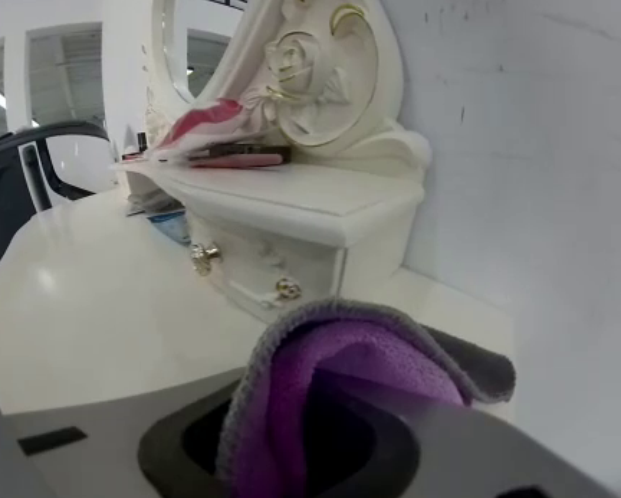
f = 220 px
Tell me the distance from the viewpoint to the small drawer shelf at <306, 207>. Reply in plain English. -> Along the camera's viewing axis, the small drawer shelf at <306, 207> is 3.3 inches out.
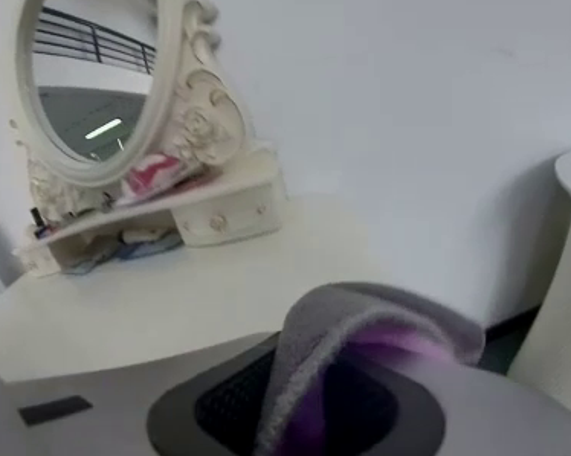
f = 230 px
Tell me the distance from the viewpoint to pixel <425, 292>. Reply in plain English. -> Along the camera's viewing axis, pixel <425, 292> is 23.7 inches out.
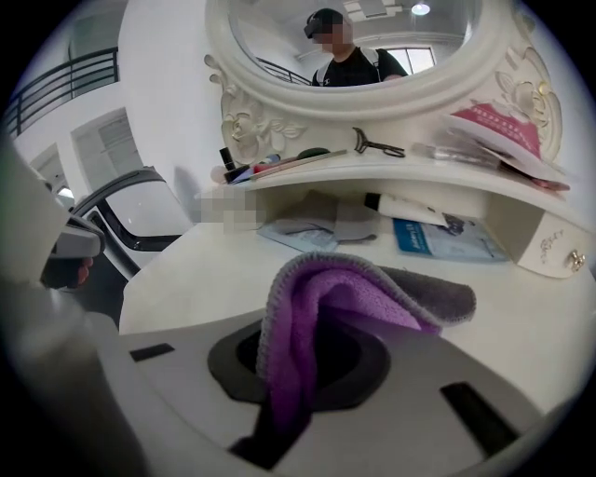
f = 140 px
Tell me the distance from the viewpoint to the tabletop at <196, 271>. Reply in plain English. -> Along the camera's viewing axis, the tabletop at <196, 271> is 7.9 inches out.
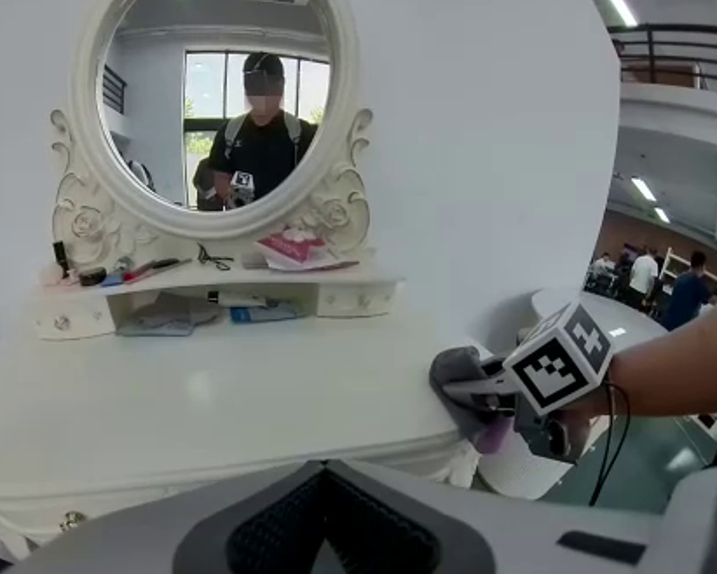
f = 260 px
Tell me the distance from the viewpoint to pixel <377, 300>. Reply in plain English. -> Along the camera's viewing axis, pixel <377, 300> is 21.5 inches out.
